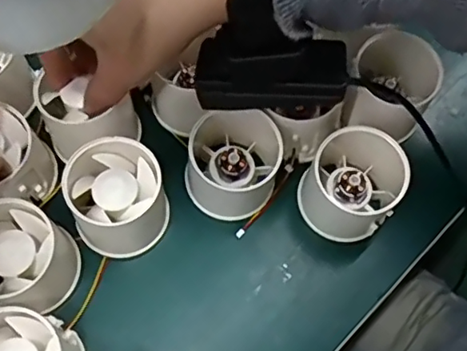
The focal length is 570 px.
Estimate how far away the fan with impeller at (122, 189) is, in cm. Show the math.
Edge pixels: (115, 136), (115, 258)
Actual size ~ 6.8 cm
Size in pixels = 258 - 136 = 122 px
Depth = focal length * actual size / size in pixels = 570 * 6.8 / 122 = 31.8 cm
